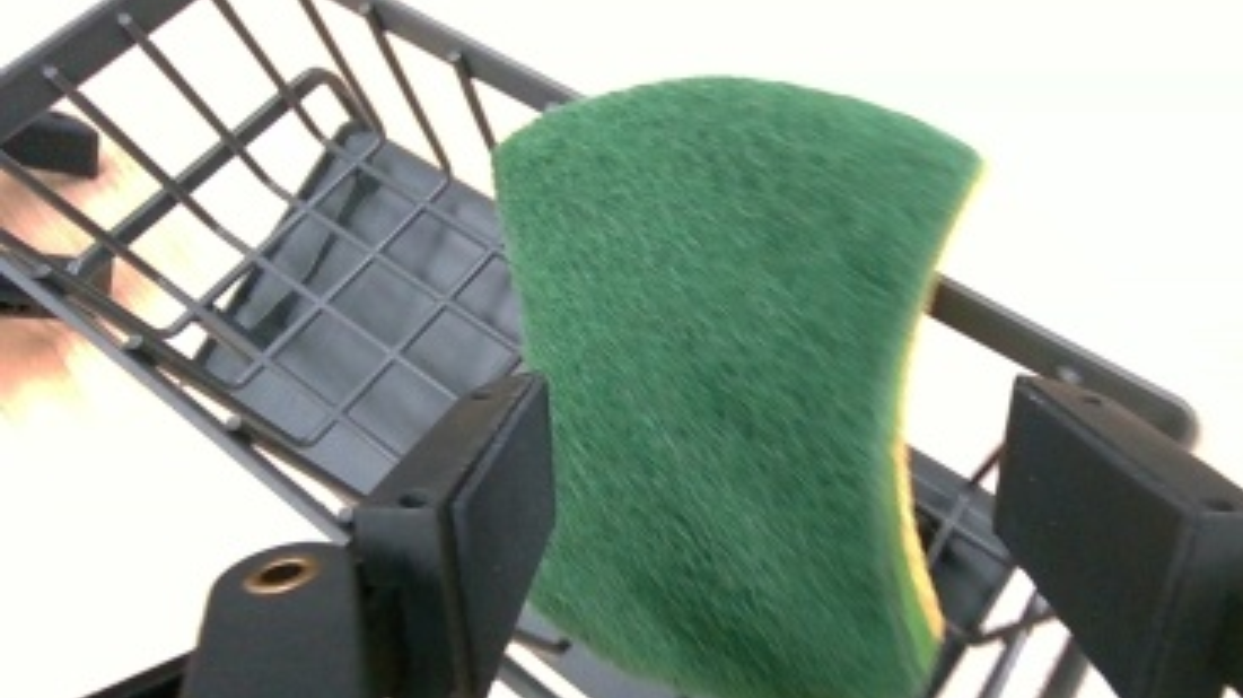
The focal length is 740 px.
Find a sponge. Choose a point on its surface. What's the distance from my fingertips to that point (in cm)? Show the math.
Where the fingertips would meet: at (775, 442), depth ≈ 11.2 cm
Sponge: at (729, 384), depth ≈ 11.2 cm
Ahead = object depth - fingertip depth = 11.2 - 11.2 = 0.0 cm
Right of the fingertips ≈ -0.7 cm
Down from the fingertips ≈ -0.9 cm
Straight-line distance = √(ahead² + right² + down²) = √(0.0² + (-0.7)² + (-0.9)²) = 1.1 cm
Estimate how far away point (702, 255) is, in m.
0.110
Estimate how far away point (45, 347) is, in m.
0.242
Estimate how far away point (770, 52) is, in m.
0.289
